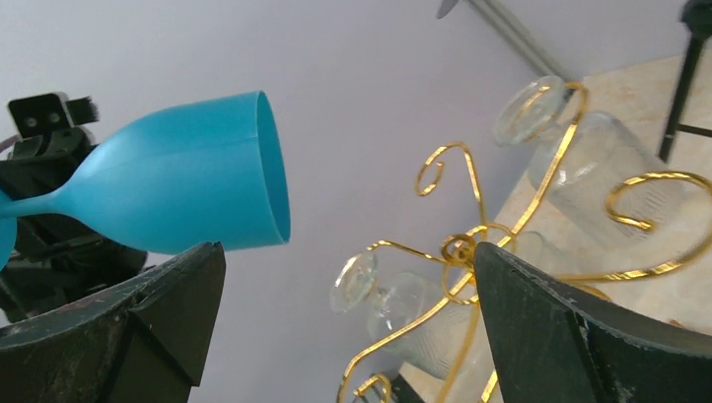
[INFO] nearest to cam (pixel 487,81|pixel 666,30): Pixel 666,30
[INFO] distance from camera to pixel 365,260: 13.2 inches
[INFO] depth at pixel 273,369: 30.8 inches
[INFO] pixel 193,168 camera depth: 7.2 inches
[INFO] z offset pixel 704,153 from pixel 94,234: 9.2 inches
